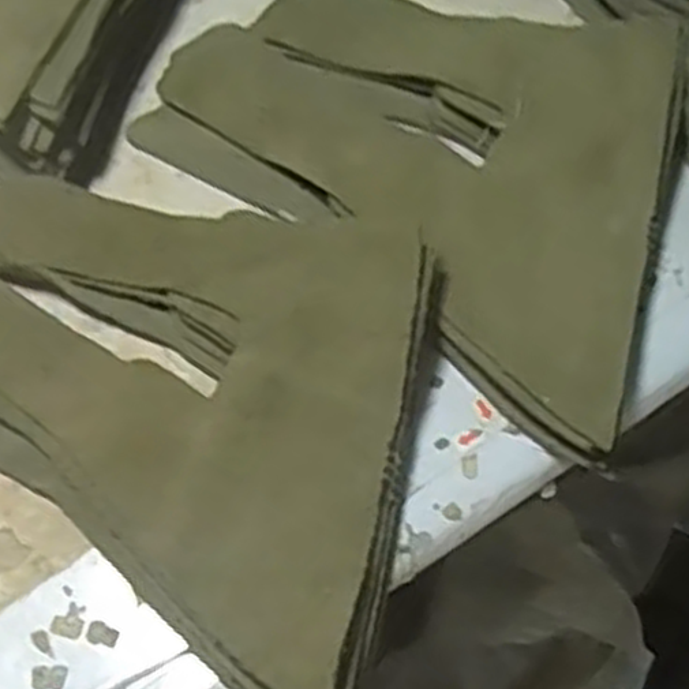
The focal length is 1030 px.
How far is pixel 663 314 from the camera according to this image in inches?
14.13

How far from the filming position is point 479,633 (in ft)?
1.351

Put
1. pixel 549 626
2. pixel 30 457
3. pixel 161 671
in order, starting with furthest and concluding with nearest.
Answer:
pixel 549 626 → pixel 30 457 → pixel 161 671

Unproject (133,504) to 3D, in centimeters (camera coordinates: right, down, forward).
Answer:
(-6.6, 5.0, 32.0)

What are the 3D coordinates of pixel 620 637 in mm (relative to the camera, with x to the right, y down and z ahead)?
(124, 131, 450)

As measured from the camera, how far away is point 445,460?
0.336 meters

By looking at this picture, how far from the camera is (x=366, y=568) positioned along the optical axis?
0.302 meters

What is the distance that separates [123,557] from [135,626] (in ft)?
0.073

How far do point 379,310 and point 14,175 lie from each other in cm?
14.5

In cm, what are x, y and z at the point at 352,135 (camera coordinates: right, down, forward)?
(0.3, -7.5, 38.6)

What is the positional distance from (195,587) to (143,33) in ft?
0.719

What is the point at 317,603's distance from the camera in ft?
0.973

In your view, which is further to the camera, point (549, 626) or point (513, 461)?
point (549, 626)

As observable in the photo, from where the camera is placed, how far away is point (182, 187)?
1.290ft

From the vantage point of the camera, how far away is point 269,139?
38.7 cm

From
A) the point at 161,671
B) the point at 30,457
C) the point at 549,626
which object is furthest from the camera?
the point at 549,626

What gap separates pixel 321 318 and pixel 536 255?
0.076m

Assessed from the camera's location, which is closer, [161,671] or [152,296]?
[161,671]

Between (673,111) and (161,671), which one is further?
(673,111)

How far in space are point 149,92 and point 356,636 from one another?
0.229 metres

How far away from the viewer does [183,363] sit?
0.360m

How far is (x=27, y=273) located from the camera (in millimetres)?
367

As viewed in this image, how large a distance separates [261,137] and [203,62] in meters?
0.047
